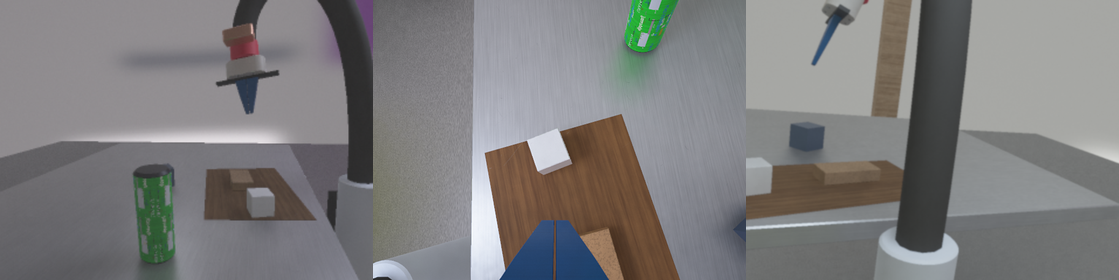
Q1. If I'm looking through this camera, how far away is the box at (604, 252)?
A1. approx. 27.9 cm

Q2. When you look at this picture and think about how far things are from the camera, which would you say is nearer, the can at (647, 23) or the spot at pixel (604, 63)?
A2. the can at (647, 23)

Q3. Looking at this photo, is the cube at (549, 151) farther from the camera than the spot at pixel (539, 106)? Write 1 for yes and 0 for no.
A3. 0

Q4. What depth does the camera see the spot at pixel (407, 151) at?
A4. approx. 128.6 cm

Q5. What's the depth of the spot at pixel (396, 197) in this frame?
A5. approx. 123.0 cm

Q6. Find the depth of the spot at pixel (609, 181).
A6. approx. 31.9 cm

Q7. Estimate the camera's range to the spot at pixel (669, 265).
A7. approx. 28.7 cm

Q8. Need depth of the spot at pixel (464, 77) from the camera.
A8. approx. 135.8 cm

